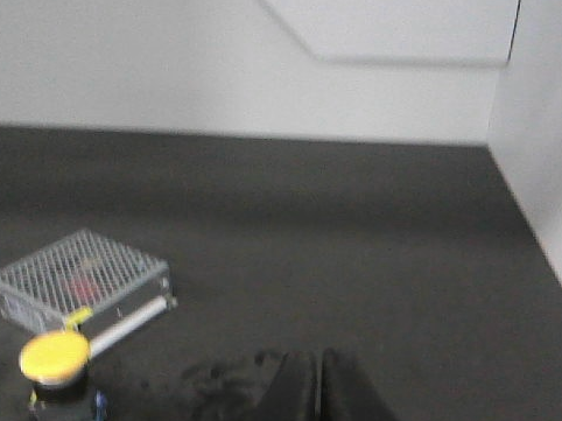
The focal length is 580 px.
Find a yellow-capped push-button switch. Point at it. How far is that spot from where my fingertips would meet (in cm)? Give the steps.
Where the fingertips would meet: pixel (317, 392), depth ~ 12.0 cm
Yellow-capped push-button switch: pixel (53, 359), depth ~ 34.3 cm
Ahead = object depth - fingertip depth = 34.3 - 12.0 = 22.3 cm
Right of the fingertips ~ -15.6 cm
Down from the fingertips ~ 3.6 cm
Distance = sqrt(ahead**2 + right**2 + down**2) = sqrt(22.3**2 + (-15.6)**2 + 3.6**2) = 27.5 cm
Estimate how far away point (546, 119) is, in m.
0.624
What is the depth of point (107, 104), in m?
0.894
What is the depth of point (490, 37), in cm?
78.3
